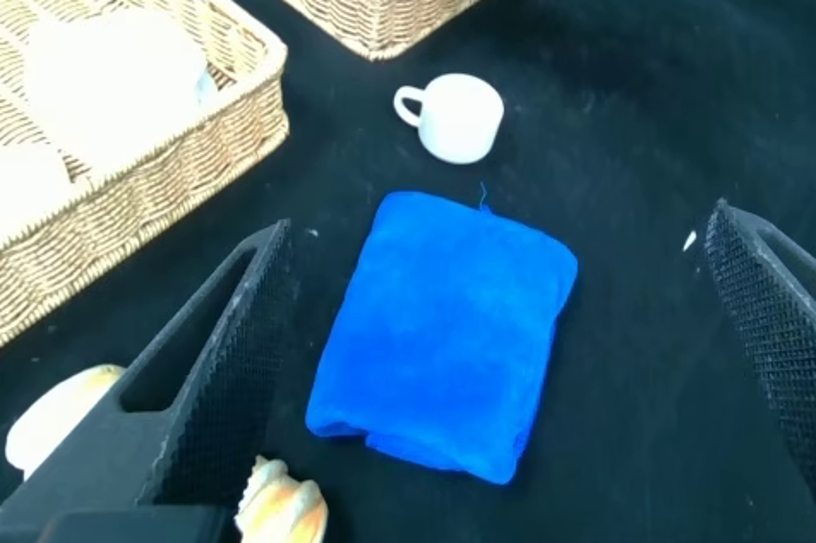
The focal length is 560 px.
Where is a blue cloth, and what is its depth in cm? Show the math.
Position in the image: (443, 334)
Opposite edges: (344, 304), (546, 364)
Apparent span = √((546 - 344)² + (364 - 304)²) = 211 px
Real span ≈ 11.4 cm
Distance = focal length × real span / apparent span = 560 × 11.4 / 211 = 30.3 cm
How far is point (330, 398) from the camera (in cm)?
26.5
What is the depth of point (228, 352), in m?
0.09
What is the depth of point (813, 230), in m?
0.43
